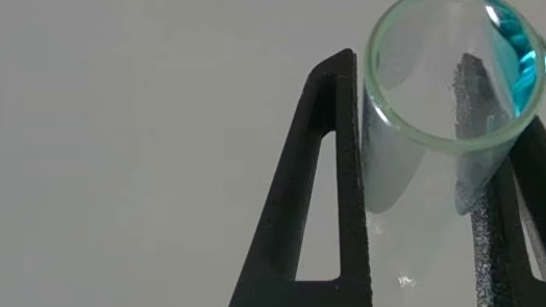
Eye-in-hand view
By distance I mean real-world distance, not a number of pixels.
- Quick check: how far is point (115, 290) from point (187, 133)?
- 150 mm
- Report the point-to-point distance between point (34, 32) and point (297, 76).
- 165 mm
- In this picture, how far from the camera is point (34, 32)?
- 430 mm
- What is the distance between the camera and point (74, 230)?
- 501 mm
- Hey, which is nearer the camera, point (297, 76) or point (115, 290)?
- Point (297, 76)
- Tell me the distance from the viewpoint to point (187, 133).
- 445 mm
